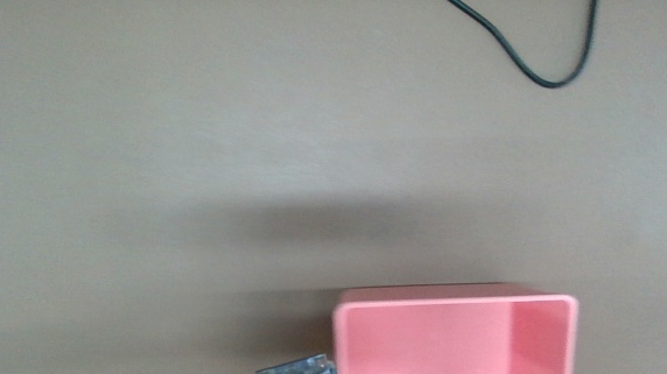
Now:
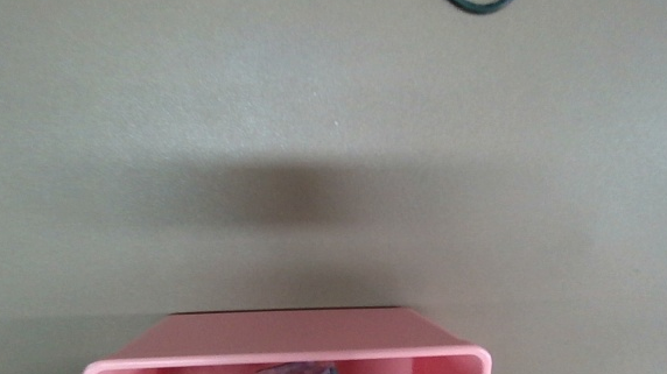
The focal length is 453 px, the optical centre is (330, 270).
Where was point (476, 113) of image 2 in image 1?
[553, 151]
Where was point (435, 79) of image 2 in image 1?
[526, 130]
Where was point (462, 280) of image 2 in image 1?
[545, 264]
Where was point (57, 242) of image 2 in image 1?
[280, 240]
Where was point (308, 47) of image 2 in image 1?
[443, 113]
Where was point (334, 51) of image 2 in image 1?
[460, 115]
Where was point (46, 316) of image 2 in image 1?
[269, 289]
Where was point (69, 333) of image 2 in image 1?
[283, 301]
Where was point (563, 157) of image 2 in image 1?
[616, 179]
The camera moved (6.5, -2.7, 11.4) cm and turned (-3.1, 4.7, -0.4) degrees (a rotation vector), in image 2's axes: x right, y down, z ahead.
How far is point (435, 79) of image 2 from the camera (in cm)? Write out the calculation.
Same point in image 1: (526, 130)
Lens distortion: small
Corrected for the turn = (526, 130) rotated by (3.1, -4.7, 0.4) degrees = (487, 109)
Disparity in x = 487 - 435 = 52 px
Pixels from centre = 487 - 330 = 157 px
Depth = (focal length * move right - pixels from centre * move ahead) / disparity = (453 * 6.5 - 157 * 11.4) / 52 = (2944.5 - 1789.8) / 52 = 1154.7 / 52 = 22.2 cm
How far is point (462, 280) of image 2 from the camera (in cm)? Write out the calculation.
Same point in image 1: (545, 264)
Lens distortion: small
Corrected for the turn = (545, 264) rotated by (3.1, -4.7, 0.4) degrees = (502, 241)
Disparity in x = 502 - 462 = 40 px
Pixels from centre = 502 - 330 = 172 px
Depth = (focal length * move right - pixels from centre * move ahead) / disparity = (453 * 6.5 - 172 * 11.4) / 40 = (2944.5 - 1960.8) / 40 = 983.7 / 40 = 24.6 cm
